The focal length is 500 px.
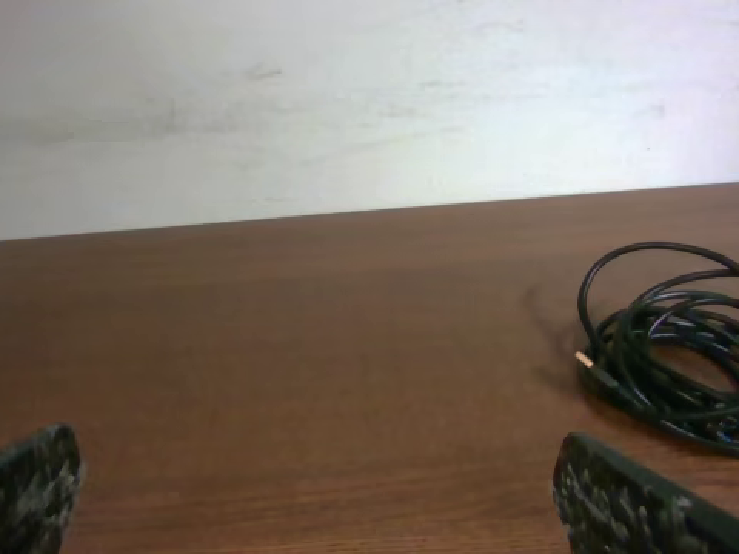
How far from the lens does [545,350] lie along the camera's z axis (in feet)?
1.274

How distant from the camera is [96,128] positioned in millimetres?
550

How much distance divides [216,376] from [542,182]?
0.469 metres

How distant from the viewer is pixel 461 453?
0.307 m

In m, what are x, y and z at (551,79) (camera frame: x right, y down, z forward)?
(0.204, -0.222, 0.578)

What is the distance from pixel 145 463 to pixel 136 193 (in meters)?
0.395

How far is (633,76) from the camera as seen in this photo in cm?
58.7

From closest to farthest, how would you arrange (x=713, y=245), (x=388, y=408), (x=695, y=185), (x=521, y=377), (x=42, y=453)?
(x=42, y=453) → (x=388, y=408) → (x=521, y=377) → (x=713, y=245) → (x=695, y=185)

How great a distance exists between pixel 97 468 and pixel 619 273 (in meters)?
0.456

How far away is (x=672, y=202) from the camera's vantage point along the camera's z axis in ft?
2.009

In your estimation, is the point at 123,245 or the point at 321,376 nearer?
the point at 321,376

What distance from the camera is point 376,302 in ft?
1.475

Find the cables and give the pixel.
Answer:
(704, 351)

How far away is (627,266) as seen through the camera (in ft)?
1.608

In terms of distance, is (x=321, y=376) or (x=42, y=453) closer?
(x=42, y=453)

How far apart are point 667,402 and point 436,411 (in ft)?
0.465

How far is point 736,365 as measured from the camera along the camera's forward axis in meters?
0.366

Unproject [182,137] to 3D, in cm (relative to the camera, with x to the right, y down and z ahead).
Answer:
(-21.8, -16.3, 56.6)
